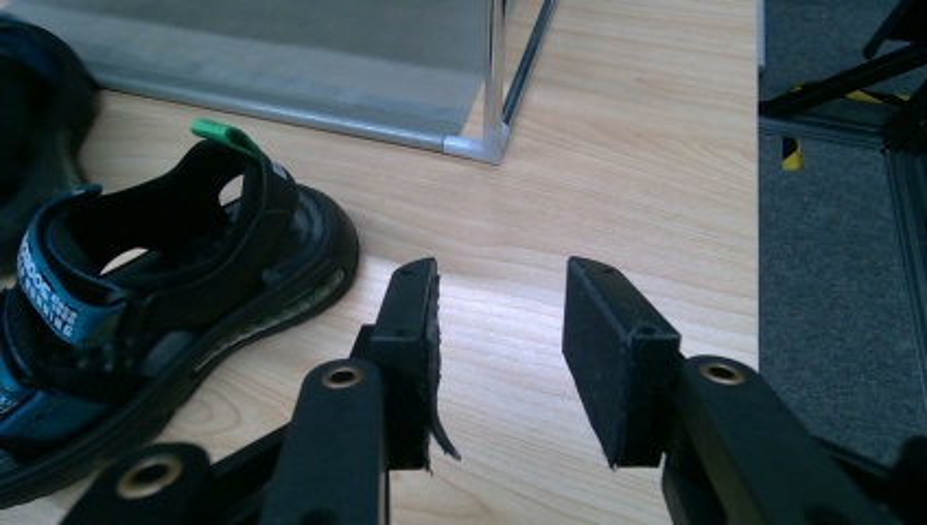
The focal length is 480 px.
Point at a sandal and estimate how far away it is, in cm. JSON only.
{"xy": [116, 335], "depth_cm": 16.5}
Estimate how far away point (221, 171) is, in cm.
20.9
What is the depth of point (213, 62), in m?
0.354
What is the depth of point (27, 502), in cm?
18.1
